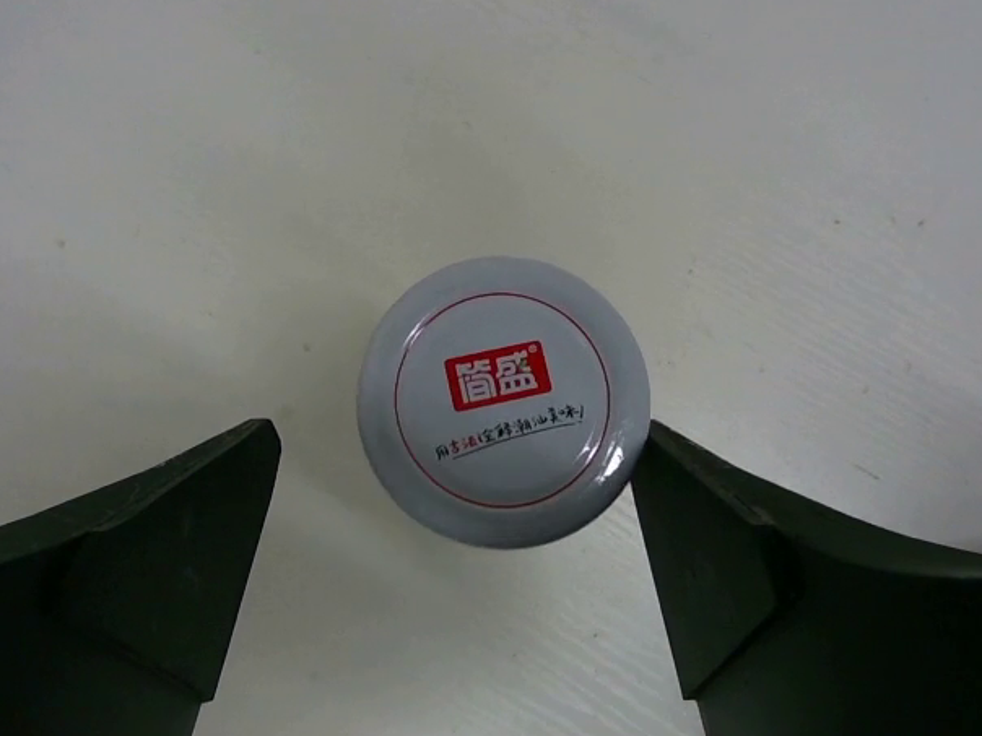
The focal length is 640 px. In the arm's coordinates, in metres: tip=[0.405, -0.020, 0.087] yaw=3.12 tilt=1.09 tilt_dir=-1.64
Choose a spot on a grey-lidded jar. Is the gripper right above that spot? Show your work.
Grey-lidded jar: pixel (503, 398)
Spot straight below the gripper: (449, 435)
Gap right in the picture ≈ 0.010 m
Gap up in the picture ≈ 0.005 m
Picture right, in the arm's axes = (cos(yaw), sin(yaw)) = (cos(3.12), sin(3.12)) = (-1.000, 0.022)
Picture up, in the arm's axes = (-sin(yaw), cos(yaw)) = (-0.022, -1.000)
Move = gap right × picture right + gap up × picture up = 0.010 × (-1.000, 0.022) + 0.005 × (-0.022, -1.000) = (-0.010, -0.005) m
New position = tip + move = (0.405, -0.020) + (-0.010, -0.005) = (0.395, -0.025) m
Length of the move = √((-0.010)² + (-0.005)²) = 0.011 m
Lined up (within 0.02 m)? 0.011 < 0.02, so yes
